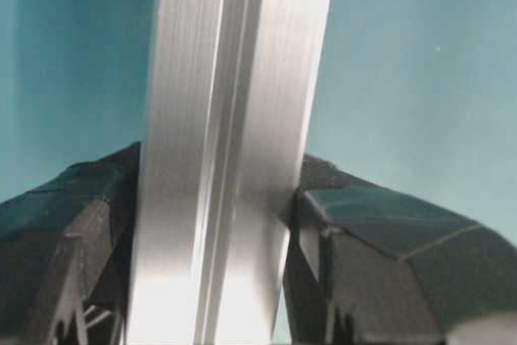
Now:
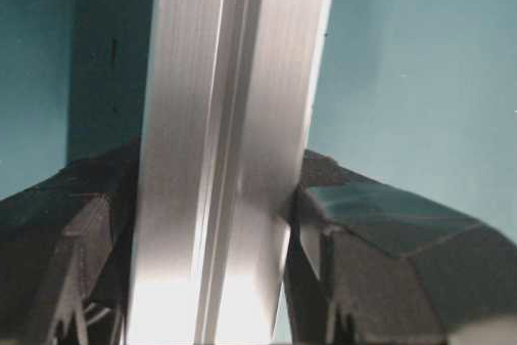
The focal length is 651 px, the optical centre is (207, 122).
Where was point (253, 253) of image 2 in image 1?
moved
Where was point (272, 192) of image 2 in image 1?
moved
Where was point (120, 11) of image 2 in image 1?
hidden
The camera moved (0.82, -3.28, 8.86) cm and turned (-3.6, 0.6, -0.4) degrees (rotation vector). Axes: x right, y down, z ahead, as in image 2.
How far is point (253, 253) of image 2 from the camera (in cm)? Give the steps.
In image 1: it moved, so can't triangulate
Depth ≈ 11.9 cm
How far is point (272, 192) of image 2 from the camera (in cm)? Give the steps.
In image 1: it moved, so can't triangulate
Depth ≈ 11.6 cm
